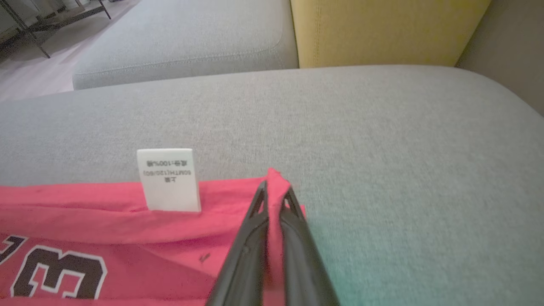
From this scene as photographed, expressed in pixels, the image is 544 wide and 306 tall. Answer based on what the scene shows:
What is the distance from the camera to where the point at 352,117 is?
225mm

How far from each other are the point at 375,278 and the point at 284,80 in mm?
254

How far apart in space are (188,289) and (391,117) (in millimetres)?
242

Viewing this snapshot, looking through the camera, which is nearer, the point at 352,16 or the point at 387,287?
the point at 387,287

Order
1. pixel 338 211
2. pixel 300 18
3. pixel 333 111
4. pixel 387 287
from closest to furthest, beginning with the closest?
1. pixel 387 287
2. pixel 338 211
3. pixel 333 111
4. pixel 300 18

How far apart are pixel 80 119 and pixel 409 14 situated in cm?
50.8

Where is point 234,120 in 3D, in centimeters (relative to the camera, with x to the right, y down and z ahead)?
(-4.2, -5.5, 23.4)

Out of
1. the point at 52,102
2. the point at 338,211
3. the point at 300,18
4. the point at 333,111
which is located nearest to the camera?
the point at 338,211

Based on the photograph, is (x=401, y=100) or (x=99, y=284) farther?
(x=401, y=100)

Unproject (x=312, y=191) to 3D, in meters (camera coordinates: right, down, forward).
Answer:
(0.033, 0.018, 0.173)

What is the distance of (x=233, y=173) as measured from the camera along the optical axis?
0.189 meters

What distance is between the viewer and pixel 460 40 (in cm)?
35.4

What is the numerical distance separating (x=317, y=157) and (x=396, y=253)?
0.318ft

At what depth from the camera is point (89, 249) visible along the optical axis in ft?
0.502

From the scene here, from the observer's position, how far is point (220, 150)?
206mm

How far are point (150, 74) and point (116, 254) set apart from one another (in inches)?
17.46

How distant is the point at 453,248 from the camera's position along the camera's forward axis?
0.142 m

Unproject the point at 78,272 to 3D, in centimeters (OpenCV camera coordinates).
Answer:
(-14.0, 7.4, 14.5)

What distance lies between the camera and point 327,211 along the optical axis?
163 mm

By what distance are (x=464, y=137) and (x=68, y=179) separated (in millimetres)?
393

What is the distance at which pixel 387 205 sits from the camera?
0.534 ft

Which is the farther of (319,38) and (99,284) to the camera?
(319,38)

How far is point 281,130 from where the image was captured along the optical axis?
219 millimetres
